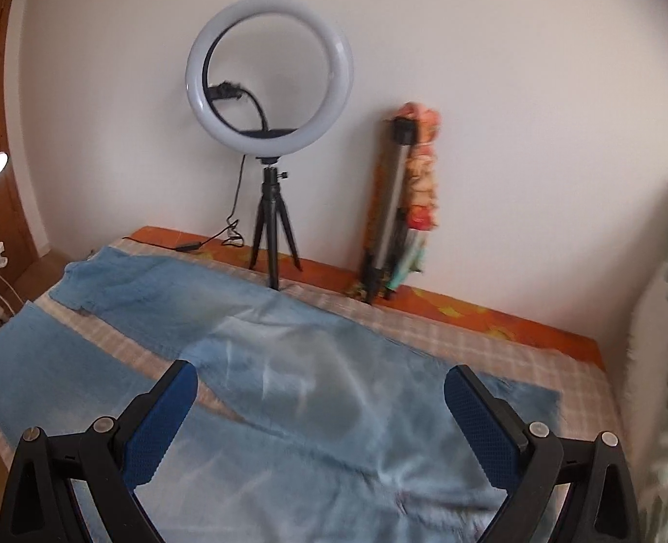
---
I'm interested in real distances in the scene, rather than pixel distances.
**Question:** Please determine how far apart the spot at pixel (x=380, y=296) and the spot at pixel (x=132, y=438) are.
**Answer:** roughly 48.6 cm

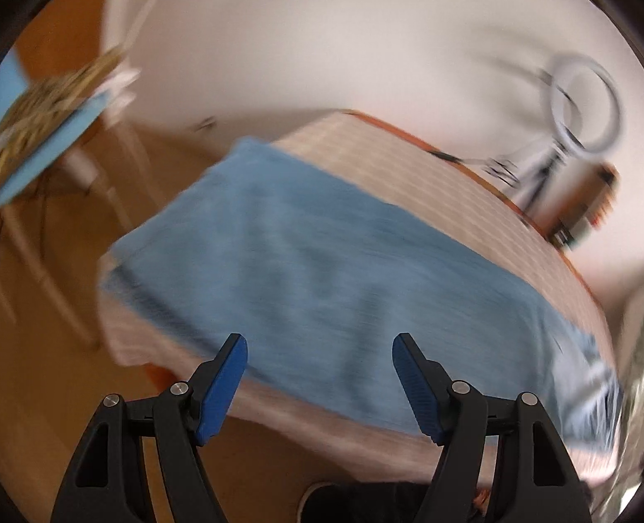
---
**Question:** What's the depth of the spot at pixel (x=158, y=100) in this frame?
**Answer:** Depth: 74.7 cm.

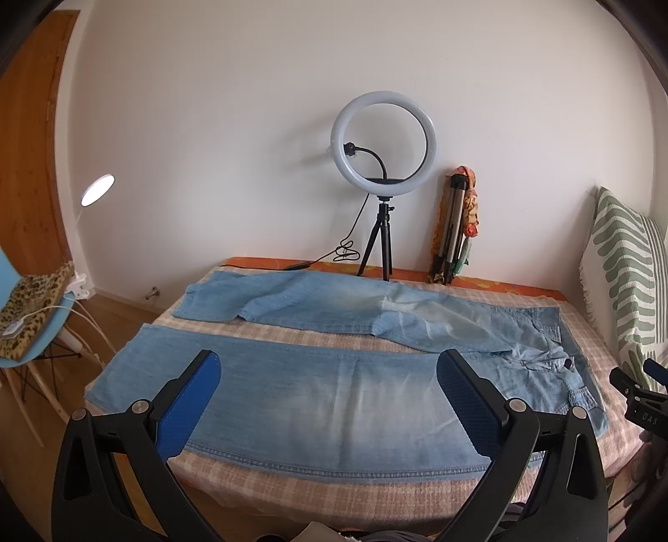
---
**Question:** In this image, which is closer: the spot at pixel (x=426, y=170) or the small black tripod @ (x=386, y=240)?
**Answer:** the spot at pixel (x=426, y=170)

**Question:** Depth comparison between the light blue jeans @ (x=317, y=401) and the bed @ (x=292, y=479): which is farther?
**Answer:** The light blue jeans sit farther back.

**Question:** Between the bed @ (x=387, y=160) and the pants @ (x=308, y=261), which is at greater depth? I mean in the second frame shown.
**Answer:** The farther one is the bed.

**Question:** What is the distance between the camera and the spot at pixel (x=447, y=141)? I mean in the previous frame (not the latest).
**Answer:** 53.2 cm.

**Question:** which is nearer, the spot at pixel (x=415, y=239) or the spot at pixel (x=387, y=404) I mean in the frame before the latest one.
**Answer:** The spot at pixel (x=387, y=404) sits closer.

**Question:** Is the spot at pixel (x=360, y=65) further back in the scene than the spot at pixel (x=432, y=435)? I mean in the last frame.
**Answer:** Yes.

